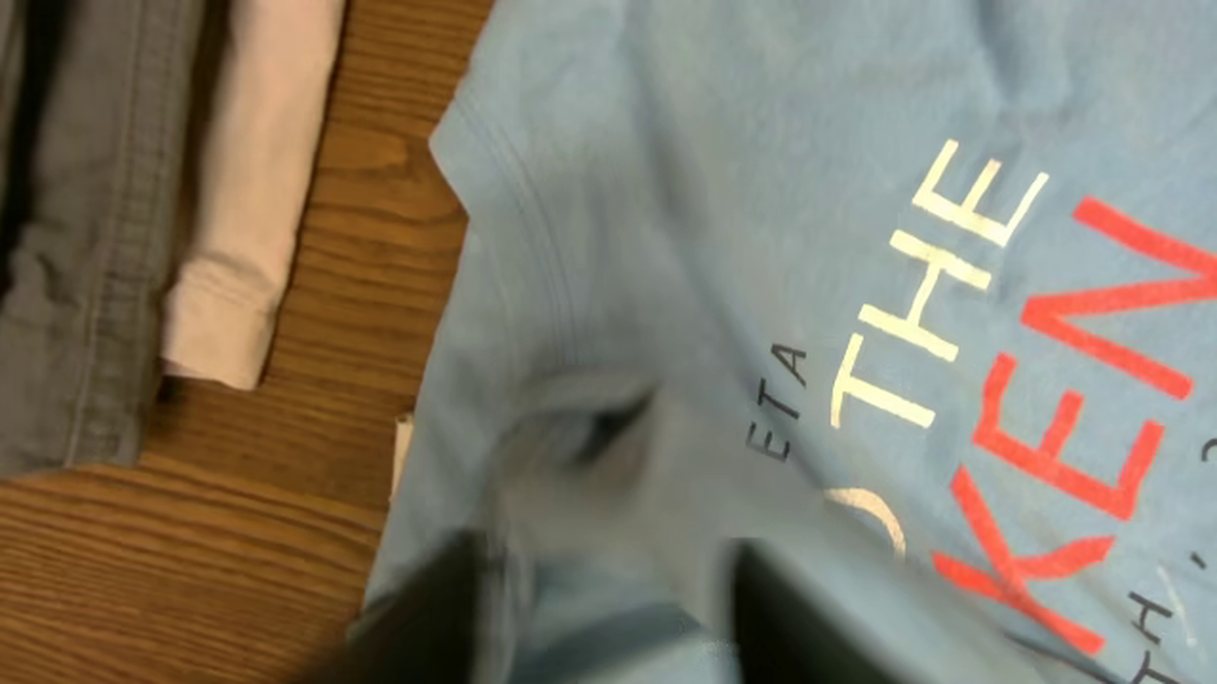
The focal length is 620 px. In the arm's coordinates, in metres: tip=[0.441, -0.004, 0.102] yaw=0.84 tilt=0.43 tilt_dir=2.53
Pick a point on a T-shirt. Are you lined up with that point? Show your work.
T-shirt: pixel (843, 211)
Going straight down, the gripper lands at: (624, 445)
Error right in the image: about 0.066 m
Error up in the image: about 0.072 m
Image right, in the arm's axes = (cos(yaw), sin(yaw)) = (cos(0.84), sin(0.84)) = (0.667, 0.745)
Image up, in the arm's axes = (-sin(yaw), cos(yaw)) = (-0.745, 0.667)
Move = error right * image right + error up * image up = 0.066 * (0.667, 0.745) + 0.072 * (-0.745, 0.667) = (-0.010, 0.097) m
Target = tip + move = (0.441, -0.004) + (-0.010, 0.097) = (0.431, 0.093) m
Length of the move = sqrt((-0.010)^2 + 0.097^2) = 0.098 m
Lined up (within 0.02 m)? 0.098 >= 0.02, so no
